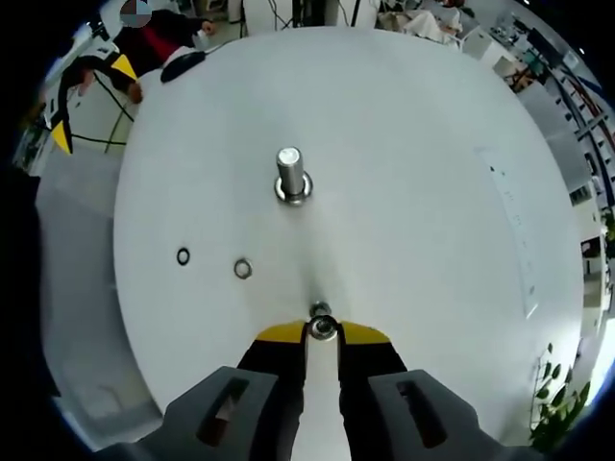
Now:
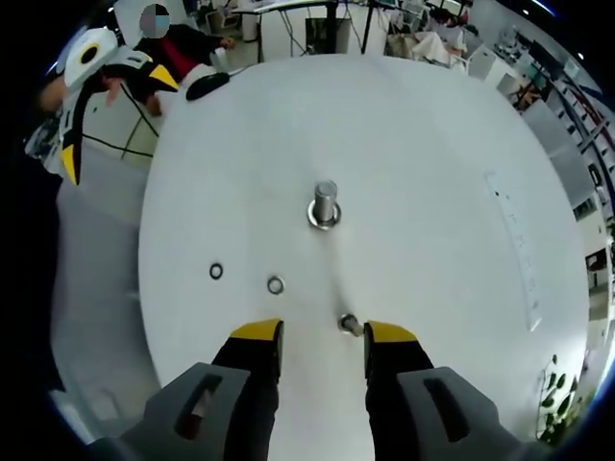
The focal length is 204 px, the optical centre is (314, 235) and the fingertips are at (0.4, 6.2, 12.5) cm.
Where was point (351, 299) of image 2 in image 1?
[325, 280]
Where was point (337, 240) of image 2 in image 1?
[310, 216]
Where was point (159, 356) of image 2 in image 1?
[138, 350]
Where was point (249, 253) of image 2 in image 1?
[216, 234]
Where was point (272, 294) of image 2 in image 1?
[239, 278]
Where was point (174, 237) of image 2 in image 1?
[145, 224]
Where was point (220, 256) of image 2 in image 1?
[187, 239]
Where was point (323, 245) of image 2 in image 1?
[294, 222]
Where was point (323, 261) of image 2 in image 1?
[295, 240]
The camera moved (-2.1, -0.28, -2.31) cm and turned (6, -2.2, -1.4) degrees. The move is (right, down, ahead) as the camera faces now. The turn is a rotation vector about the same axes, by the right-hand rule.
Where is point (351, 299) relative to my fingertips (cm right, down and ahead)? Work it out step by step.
Match in image 1: (325, 280)
Lens distortion: small
With the camera's turn undone = (325, 280) rotated by (-6, 2.2, 1.4) degrees = (332, 304)
Parallax in x = 332 − 351 = -19 px
Pixels from centre = 332 − 314 = 18 px
Depth = (focal length × move right − pixels from centre × move ahead) ÷ parallax = (204 × (-2.1) − 18 × (-2.31)) ÷ (-19) = (-428.4 − (-41.58)) ÷ (-19) = -386.82 ÷ (-19) = 20.4 cm
Right of the camera ≈ 3.9 cm
Down from the camera ≈ 6.7 cm
Offset = (right, down, depth) − fingertips = (3.9, 6.7, 20.4) − (0.4, 6.2, 12.5) = (3.5, 0.5, 7.9) cm
Would the fingertips close on that exact spot? no
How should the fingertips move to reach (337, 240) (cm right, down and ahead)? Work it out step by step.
Match in image 1: (310, 216)
Lens distortion: small
With the camera's turn undone = (310, 216) rotated by (-6, 2.2, 1.4) degrees = (318, 237)
Parallax in x = 318 − 337 = -19 px
Pixels from centre = 318 − 314 = 4 px
Depth = (focal length × move right − pixels from centre × move ahead) ÷ parallax = (204 × (-2.1) − 4 × (-2.31)) ÷ (-19) = (-428.4 − (-9.24)) ÷ (-19) = -419.16 ÷ (-19) = 22.1 cm
Right of the camera = (x − centre x) × depth ÷ focal length = (337 − 314) × 22.1 ÷ 204 = 2.5 cm
Down from the camera = (y − centre y) × depth ÷ focal length = (240 − 235) × 22.1 ÷ 204 = 0.5 cm
Offset = (right, down, depth) − fingertips = (2.5, 0.5, 22.1) − (0.4, 6.2, 12.5) = (2.1, -5.7, 9.6) cm
Would the fingertips close on that exact spot? no
